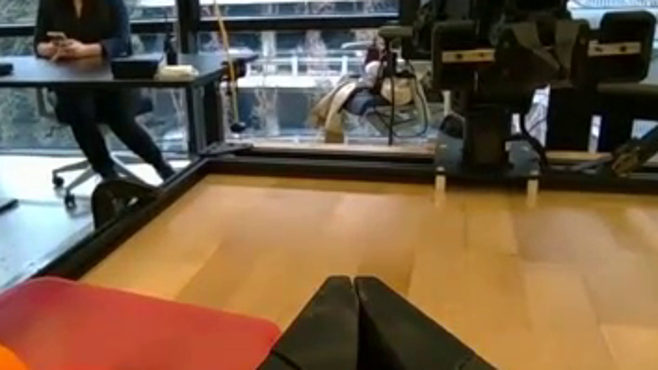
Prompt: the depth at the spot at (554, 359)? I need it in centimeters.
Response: Roughly 35.7 centimeters.

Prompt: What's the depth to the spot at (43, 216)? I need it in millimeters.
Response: That's 2361 millimeters.

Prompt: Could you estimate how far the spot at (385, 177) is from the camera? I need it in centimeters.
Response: It's 62.4 centimeters away.

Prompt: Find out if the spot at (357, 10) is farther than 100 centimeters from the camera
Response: Yes

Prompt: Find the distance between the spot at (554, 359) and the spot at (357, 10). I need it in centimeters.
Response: Estimated: 226.5 centimeters.

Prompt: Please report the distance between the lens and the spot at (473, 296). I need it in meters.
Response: It's 0.416 meters away.

